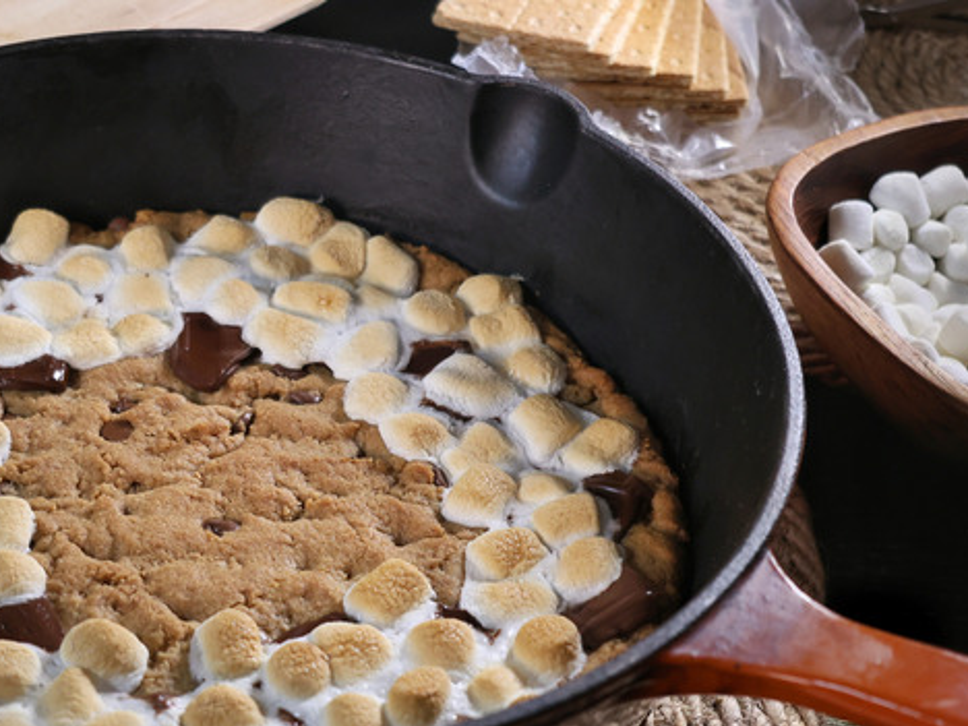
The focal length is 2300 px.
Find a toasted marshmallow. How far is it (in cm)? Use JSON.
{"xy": [470, 387], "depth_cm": 50.6}
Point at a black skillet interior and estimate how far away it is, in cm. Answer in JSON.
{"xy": [191, 158], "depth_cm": 54.7}
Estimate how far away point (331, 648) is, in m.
0.45
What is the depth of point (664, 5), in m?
0.64
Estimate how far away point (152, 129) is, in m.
0.54
